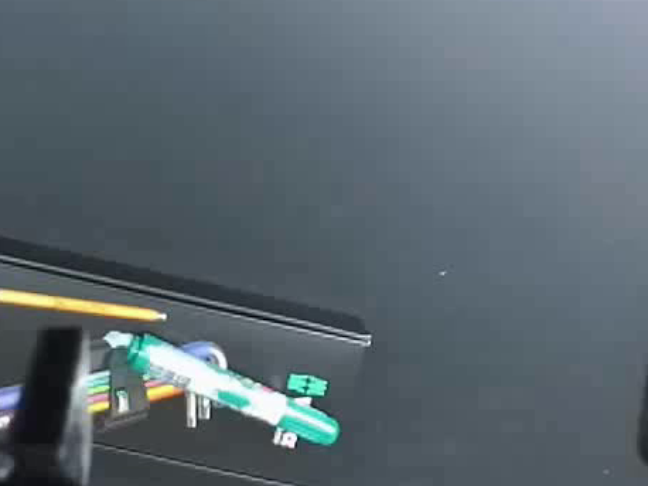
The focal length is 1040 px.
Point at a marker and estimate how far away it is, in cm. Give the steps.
Position in the image: (163, 362)
Endpoints: (104, 337), (335, 437)
Apparent span = √((335 - 104)² + (437 - 337)²) = 252 px
Actual span ≈ 13.2 cm
Distance from the camera = focal length × actual span / apparent span = 1040 × 13.2 / 252 = 54.5 cm
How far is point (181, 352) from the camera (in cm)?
53.4
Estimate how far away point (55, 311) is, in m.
0.540
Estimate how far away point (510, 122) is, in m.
0.545
